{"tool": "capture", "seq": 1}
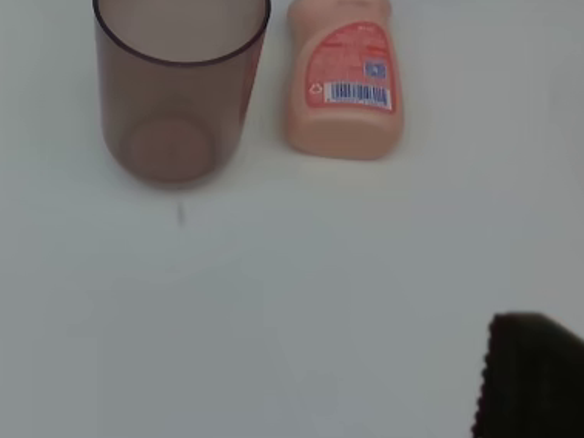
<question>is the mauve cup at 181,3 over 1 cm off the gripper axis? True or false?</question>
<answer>True</answer>
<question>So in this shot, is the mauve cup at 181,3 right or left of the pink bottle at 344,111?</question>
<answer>left</answer>
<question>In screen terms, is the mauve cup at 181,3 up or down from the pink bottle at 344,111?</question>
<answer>up</answer>
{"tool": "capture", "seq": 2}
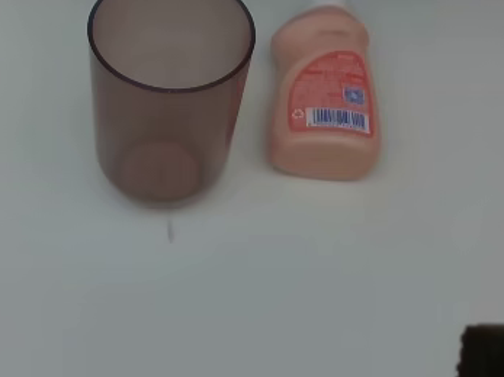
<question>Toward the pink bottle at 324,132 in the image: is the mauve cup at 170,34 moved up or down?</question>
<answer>down</answer>
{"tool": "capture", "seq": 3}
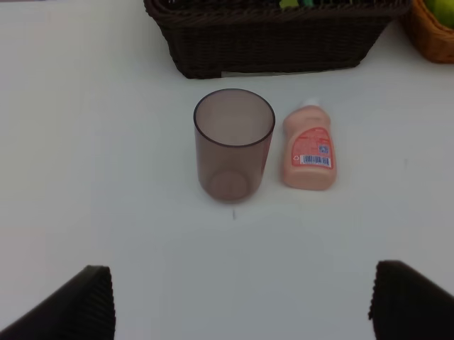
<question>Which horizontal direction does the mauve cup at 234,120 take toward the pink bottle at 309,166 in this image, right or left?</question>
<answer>right</answer>
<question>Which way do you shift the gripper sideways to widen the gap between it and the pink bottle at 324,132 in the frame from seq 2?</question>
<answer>left</answer>
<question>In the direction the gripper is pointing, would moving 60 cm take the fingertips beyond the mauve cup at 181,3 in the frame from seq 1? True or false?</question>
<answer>True</answer>
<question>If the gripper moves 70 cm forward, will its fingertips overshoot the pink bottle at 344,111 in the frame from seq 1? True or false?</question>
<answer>True</answer>
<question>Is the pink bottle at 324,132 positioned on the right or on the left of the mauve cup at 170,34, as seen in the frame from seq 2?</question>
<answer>right</answer>
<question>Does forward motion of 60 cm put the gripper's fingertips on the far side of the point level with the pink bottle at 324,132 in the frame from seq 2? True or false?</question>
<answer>True</answer>
